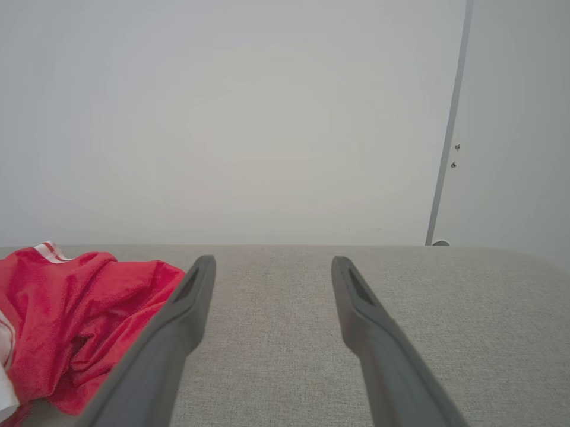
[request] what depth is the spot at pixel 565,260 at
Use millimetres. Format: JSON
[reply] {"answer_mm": 661}
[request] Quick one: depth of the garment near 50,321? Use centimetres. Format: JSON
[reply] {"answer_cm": 20.1}
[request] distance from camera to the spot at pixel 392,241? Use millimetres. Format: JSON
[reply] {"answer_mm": 642}
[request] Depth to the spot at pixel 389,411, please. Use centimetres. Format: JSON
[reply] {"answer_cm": 6.3}
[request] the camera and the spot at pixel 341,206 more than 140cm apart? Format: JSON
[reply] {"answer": false}
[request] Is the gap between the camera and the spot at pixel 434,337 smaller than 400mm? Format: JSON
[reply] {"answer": true}
